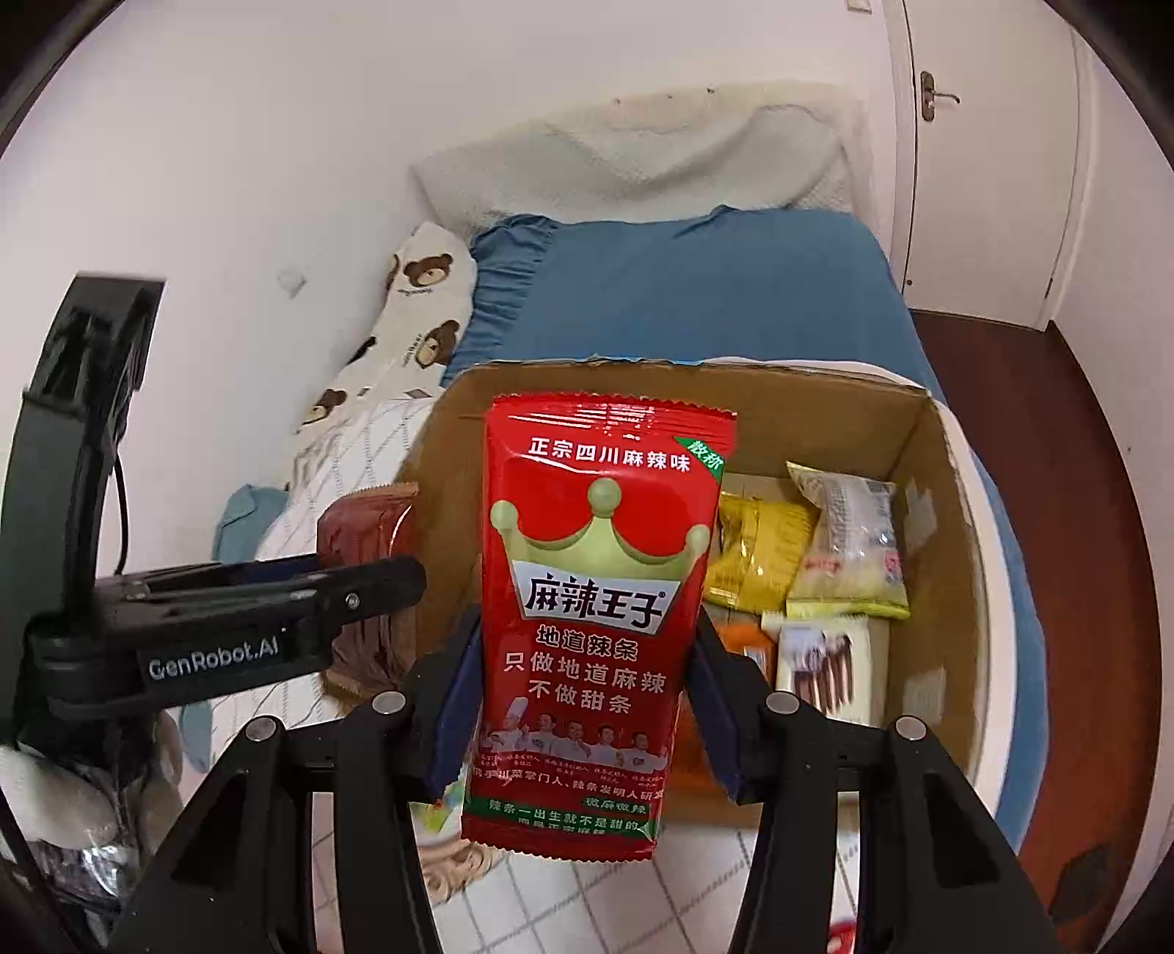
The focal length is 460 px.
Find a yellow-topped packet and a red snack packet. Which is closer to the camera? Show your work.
Yellow-topped packet: pixel (764, 534), depth ≈ 26.7 cm
Red snack packet: pixel (601, 492), depth ≈ 9.4 cm
Compare the depths: 9.4 < 26.7
Answer: red snack packet
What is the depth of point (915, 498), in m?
0.230
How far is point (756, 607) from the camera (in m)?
0.253
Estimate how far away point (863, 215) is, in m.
1.033
